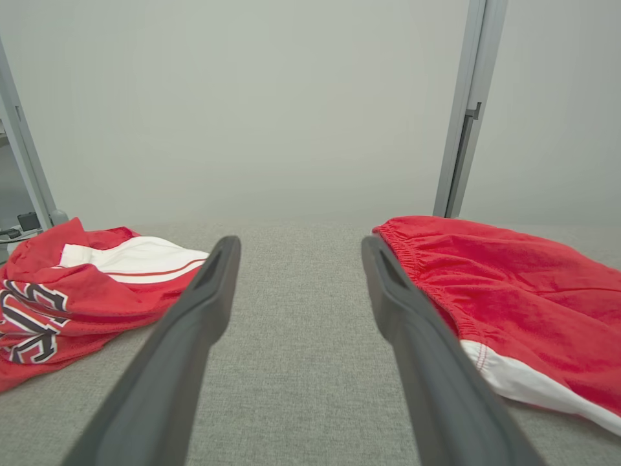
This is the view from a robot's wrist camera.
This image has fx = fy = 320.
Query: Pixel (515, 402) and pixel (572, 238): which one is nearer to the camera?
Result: pixel (515, 402)
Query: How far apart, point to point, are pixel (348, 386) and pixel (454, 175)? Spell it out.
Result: sixty-four centimetres
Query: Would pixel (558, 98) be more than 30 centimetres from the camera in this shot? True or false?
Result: true
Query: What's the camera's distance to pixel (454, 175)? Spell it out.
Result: seventy-three centimetres
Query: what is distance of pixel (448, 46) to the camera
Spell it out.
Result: sixty centimetres
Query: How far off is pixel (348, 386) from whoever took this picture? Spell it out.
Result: twenty-two centimetres
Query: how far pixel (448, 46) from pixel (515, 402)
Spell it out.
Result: sixty-three centimetres
